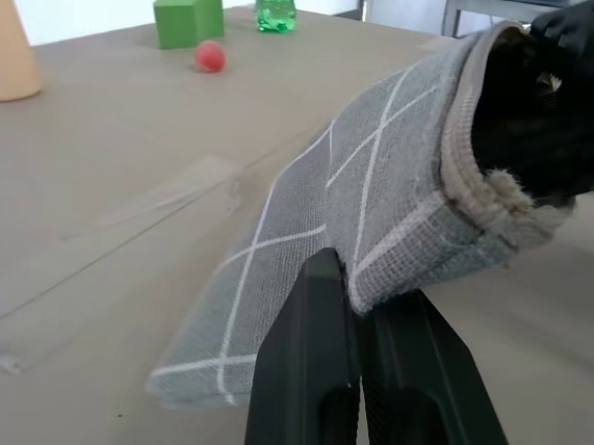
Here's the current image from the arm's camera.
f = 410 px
Query: How much distance separates the camera from point 292,33? Give it in cm.
Result: Around 61.1 centimeters.
Query: What's the camera's distance to point 449,246? Give it in cm.
Result: Around 6.0 centimeters.
Query: Let me know the depth of point 560,443. Give it in cm.
Result: Around 13.3 centimeters.
Query: How far is point 349,168 from point 449,246? Give it in cm.
Result: Around 5.6 centimeters.
Query: point 65,92 further than 20 centimeters from cam
Result: Yes.
Query: Out of point 349,168 and point 479,263, which one is the farther away?
Result: Point 349,168.
